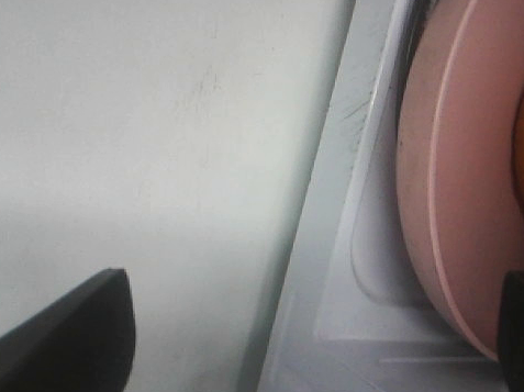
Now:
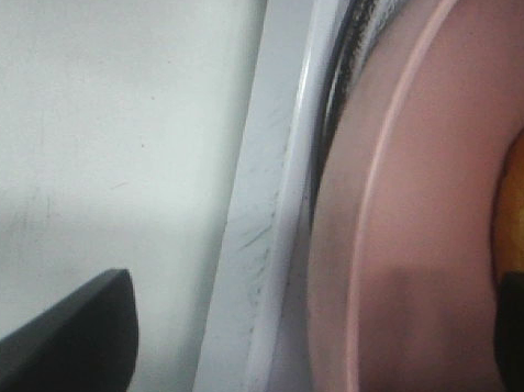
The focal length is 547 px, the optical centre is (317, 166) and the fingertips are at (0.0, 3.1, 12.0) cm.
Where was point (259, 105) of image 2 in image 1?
[360, 21]
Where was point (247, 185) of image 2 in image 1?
[349, 77]
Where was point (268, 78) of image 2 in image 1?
[368, 3]
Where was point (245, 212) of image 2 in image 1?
[346, 95]
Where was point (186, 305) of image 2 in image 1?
[296, 157]
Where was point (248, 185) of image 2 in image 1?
[350, 77]
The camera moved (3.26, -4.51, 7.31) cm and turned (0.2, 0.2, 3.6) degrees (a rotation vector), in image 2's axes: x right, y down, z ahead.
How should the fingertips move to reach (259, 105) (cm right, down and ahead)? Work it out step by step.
In image 1: (360, 21)
Lens distortion: small
Corrected for the turn = (360, 21) rotated by (-0.2, -0.2, -3.6) degrees = (349, 21)
Parallax in x = 349 - 259 = 90 px
Pixels from centre = 349 - 317 = 32 px
Depth = (focal length * move right - pixels from centre * move ahead) / parallax = (547 * 3.26 - 32 * 7.31) / 90 = (1783.22 - 233.92) / 90 = 1549.3 / 90 = 17.2 cm
Right of the camera = (x - centre x) * depth / focal length = (259 - 317) * 17.2 / 547 = -1.8 cm
Down from the camera = (y - centre y) * depth / focal length = (105 - 166) * 17.2 / 547 = -1.9 cm
Offset = (right, down, depth) - fingertips = (-1.8, -1.9, 17.2) - (0.0, 3.1, 12.0) = (-1.8, -5.0, 5.2) cm
Between the fingers? no
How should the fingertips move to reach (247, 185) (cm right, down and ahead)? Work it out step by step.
In image 1: (349, 77)
Lens distortion: small
Corrected for the turn = (349, 77) rotated by (-0.2, -0.2, -3.6) degrees = (341, 77)
Parallax in y = 77 - 185 = -108 px
Pixels from centre = 77 - 166 = -89 px
Depth = (focal length * move down - pixels from centre * move ahead) / parallax = (547 * (-4.51) - (-89) * 7.31) / (-108) = (-2466.97 - (-650.59)) / (-108) = -1816.38 / (-108) = 16.8 cm
Right of the camera = (x - centre x) * depth / focal length = (247 - 317) * 16.8 / 547 = -2.1 cm
Down from the camera = (y - centre y) * depth / focal length = (185 - 166) * 16.8 / 547 = 0.6 cm
Offset = (right, down, depth) - fingertips = (-2.1, 0.6, 16.8) - (0.0, 3.1, 12.0) = (-2.1, -2.5, 4.8) cm
Between the fingers? no
